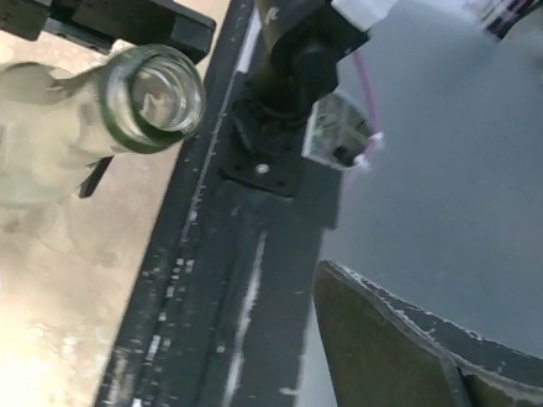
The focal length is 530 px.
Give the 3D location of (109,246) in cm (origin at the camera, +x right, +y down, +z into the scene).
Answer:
(-12.6, 3.3, 40.2)

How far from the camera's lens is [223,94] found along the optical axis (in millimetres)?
516

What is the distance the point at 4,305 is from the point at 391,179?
1.191ft

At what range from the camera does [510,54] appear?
0.70 metres

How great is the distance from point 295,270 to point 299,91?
14.8 cm

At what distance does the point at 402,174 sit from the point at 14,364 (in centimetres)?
38.5

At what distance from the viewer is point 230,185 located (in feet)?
1.53

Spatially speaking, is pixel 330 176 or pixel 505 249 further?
pixel 505 249

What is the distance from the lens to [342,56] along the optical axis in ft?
1.39

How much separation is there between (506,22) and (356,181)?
345mm

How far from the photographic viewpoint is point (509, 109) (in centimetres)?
64.6

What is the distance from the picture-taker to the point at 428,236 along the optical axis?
51.6cm

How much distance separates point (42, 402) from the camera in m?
0.33

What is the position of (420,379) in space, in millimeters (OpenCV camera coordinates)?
(23, 28, 90)

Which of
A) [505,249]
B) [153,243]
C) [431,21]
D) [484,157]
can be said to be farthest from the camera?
[431,21]

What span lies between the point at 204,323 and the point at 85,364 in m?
0.09

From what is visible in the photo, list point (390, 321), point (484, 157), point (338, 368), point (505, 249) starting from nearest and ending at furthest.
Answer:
point (390, 321)
point (338, 368)
point (505, 249)
point (484, 157)

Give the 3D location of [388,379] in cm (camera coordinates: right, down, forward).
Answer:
(2.1, 3.2, 10.3)

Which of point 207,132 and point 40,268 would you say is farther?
point 207,132

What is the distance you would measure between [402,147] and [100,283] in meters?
0.33

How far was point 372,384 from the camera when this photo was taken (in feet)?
0.36

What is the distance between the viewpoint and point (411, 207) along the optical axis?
1.723ft

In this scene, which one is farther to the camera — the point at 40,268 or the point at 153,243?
the point at 153,243
